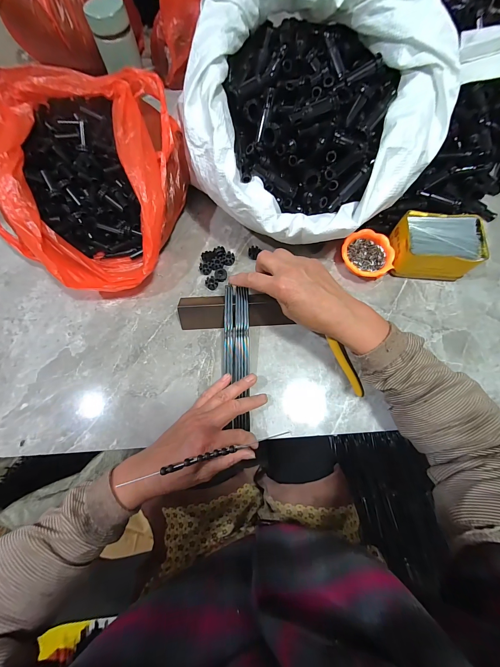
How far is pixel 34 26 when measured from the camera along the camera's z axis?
18.58 inches

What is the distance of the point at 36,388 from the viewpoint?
375 mm

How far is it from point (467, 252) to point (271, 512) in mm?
539

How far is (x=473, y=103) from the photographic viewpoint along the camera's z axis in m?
0.462

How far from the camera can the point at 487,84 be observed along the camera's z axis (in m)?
0.451

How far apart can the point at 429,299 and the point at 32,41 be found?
0.827 metres

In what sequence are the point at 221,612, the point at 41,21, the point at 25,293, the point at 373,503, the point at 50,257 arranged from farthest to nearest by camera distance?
the point at 373,503 > the point at 41,21 > the point at 25,293 > the point at 50,257 > the point at 221,612

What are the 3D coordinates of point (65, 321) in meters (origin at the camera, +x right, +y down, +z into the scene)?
(-0.272, -0.018, 0.402)

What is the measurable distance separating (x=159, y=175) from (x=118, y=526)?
1.401ft

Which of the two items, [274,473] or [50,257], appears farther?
[274,473]

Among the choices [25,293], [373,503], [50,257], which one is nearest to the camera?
[50,257]

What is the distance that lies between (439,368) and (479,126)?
451 millimetres

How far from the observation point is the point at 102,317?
0.403m

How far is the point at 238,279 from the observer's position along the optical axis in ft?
1.157

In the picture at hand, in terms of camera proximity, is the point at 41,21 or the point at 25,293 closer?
the point at 25,293

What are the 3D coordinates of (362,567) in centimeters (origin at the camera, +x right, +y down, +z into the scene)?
(9.7, 20.2, 23.5)

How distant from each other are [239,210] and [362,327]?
0.215m

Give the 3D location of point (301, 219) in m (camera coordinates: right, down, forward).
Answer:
(0.066, -0.147, 0.351)

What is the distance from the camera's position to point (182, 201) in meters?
0.431

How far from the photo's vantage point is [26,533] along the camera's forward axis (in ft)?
0.896

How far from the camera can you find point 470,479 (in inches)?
10.13

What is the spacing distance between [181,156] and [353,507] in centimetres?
65.9
